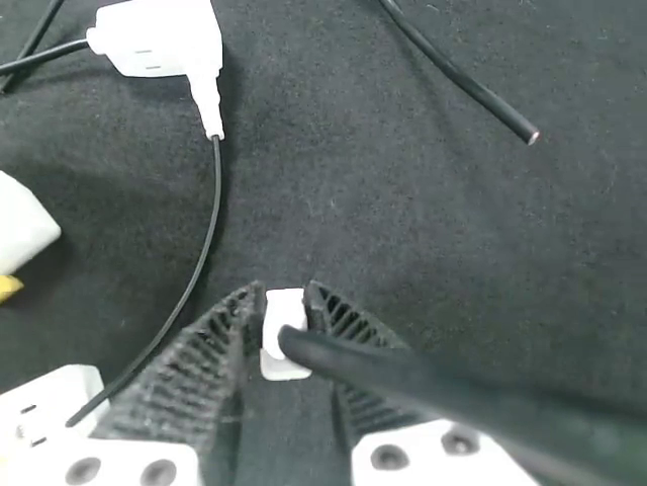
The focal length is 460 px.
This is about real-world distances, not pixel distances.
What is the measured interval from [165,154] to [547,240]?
17.2 cm

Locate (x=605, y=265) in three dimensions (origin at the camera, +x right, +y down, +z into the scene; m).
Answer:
(0.122, 0.013, 0.197)

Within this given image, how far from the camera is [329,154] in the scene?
208 millimetres

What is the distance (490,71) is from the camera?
0.220 metres

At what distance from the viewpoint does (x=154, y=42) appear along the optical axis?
0.194 metres

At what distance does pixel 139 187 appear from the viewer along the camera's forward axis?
201 millimetres

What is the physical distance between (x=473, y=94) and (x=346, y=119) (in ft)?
0.214

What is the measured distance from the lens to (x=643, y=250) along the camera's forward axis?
0.652 feet

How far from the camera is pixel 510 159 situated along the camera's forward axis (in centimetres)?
20.9

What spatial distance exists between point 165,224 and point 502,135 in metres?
0.157

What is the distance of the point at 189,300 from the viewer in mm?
190

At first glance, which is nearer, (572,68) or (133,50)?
(133,50)

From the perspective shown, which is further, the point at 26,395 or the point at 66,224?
the point at 66,224

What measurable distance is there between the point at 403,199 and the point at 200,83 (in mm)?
102

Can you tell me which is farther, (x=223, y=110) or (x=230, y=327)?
(x=223, y=110)

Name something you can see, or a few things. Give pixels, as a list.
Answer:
- small plug (275, 324)

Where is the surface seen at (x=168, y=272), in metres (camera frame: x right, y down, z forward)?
(-0.062, 0.015, 0.192)

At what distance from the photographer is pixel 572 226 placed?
0.201 m
